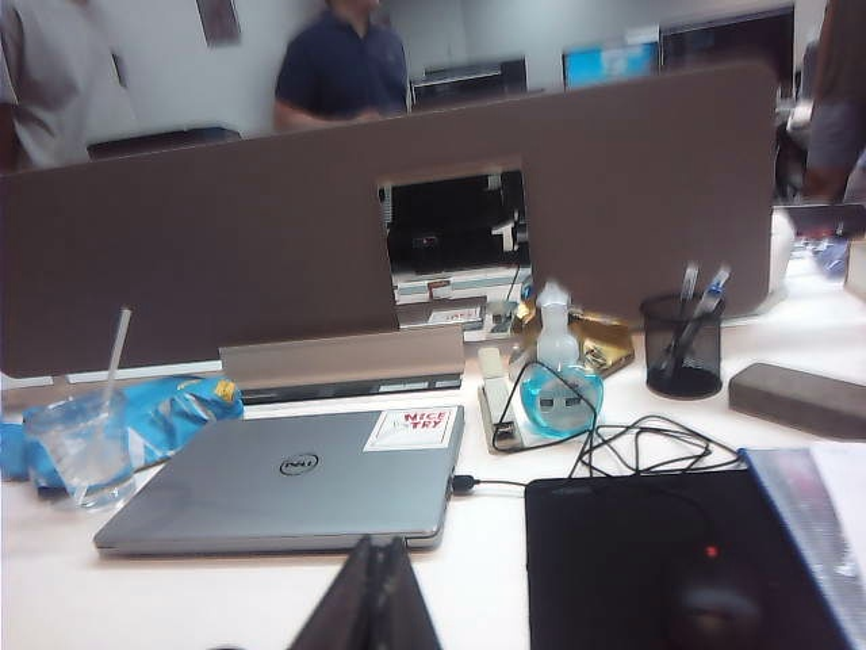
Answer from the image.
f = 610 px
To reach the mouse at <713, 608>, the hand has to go right.
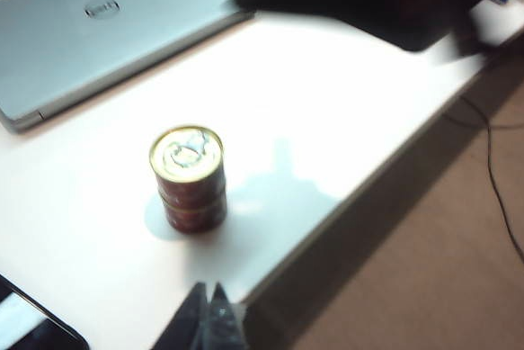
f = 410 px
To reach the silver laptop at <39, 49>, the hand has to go left.
